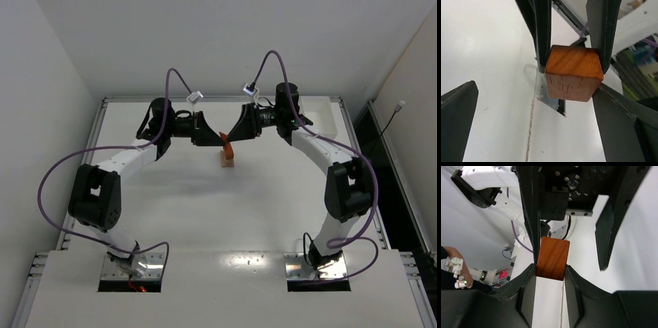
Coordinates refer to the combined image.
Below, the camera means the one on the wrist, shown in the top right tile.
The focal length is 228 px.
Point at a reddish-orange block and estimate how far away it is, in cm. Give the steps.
Location: (573, 71)
Endpoints: (545, 70), (603, 76)
Size in the image = √((603 − 545)² + (76 − 70)²) = 58 px
True size ≈ 3.0 cm
Distance from the camera = focal length × true size / size in the image = 228 × 3.0 / 58 = 11.8 cm
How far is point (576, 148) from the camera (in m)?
0.621
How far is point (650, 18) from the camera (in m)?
0.444
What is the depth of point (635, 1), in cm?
96.6
